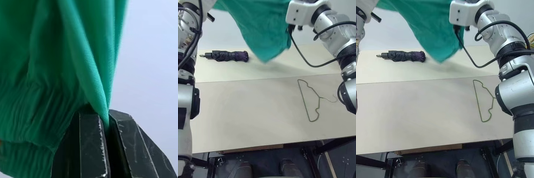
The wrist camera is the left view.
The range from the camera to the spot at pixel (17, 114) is 10.1cm.
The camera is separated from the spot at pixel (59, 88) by 10.0cm.
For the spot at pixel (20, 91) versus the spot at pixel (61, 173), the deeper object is the spot at pixel (20, 91).
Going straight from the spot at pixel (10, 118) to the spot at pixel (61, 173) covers 4.7cm.
